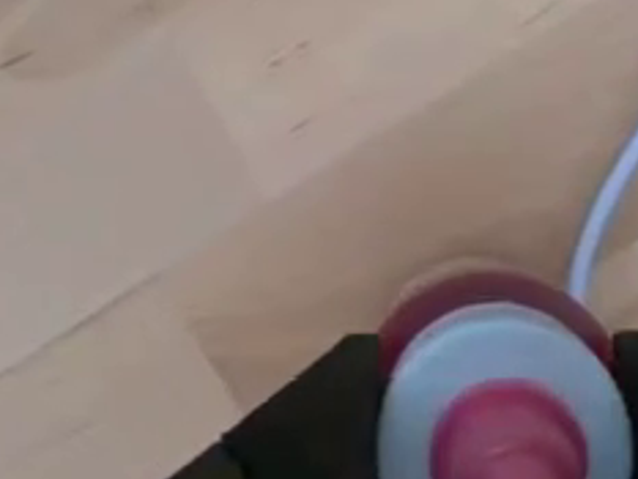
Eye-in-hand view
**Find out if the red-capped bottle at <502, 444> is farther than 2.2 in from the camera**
Yes

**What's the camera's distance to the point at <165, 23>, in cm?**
Estimated at 18.7 cm.

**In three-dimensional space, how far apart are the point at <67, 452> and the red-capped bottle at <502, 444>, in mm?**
About 137 mm.

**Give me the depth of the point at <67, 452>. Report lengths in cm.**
The point at <67, 452> sits about 19.3 cm away.

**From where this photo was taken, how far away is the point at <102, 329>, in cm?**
Close to 19.1 cm.

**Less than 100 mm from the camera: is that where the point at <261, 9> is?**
No

